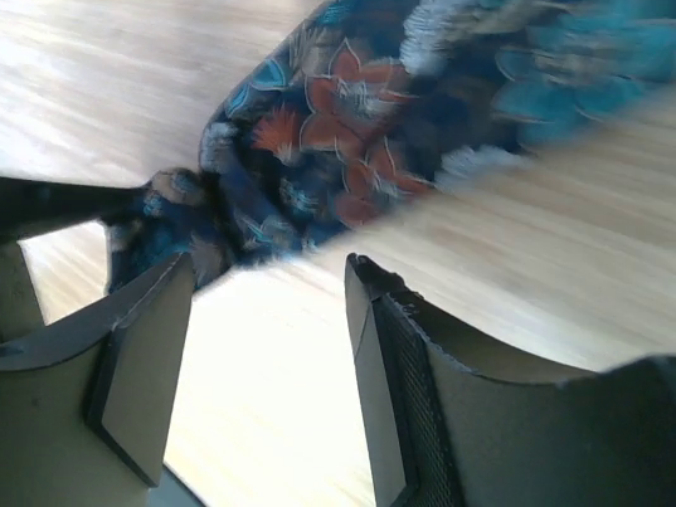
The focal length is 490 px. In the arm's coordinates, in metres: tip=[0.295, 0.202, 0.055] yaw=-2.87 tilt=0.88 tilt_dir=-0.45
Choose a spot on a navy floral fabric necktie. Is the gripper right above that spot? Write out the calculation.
Navy floral fabric necktie: at (497, 28)
Where the gripper would land: (324, 236)
Gap right in the picture ≈ 0.049 m
Gap up in the picture ≈ 0.068 m
Picture right, in the arm's axes = (cos(yaw), sin(yaw)) = (cos(-2.87), sin(-2.87)) = (-0.963, -0.268)
Picture up, in the arm's axes = (-sin(yaw), cos(yaw)) = (0.268, -0.963)
Move = gap right * picture right + gap up * picture up = 0.049 * (-0.963, -0.268) + 0.068 * (0.268, -0.963) = (-0.029, -0.079) m
New position = tip + move = (0.295, 0.202) + (-0.029, -0.079) = (0.266, 0.123) m
Length of the move = sqrt((-0.029)^2 + (-0.079)^2) = 0.084 m
Lined up (within 0.02 m)? 0.084 >= 0.02, so no
